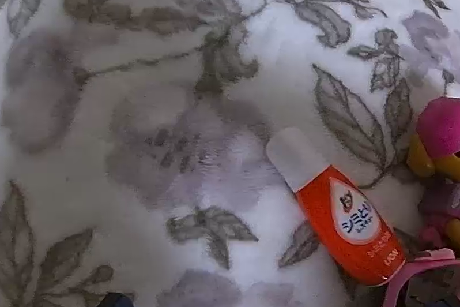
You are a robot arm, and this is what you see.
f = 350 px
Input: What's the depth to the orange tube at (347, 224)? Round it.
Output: 14 cm
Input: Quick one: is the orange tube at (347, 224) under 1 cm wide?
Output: no
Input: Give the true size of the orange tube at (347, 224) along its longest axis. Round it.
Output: 7 cm
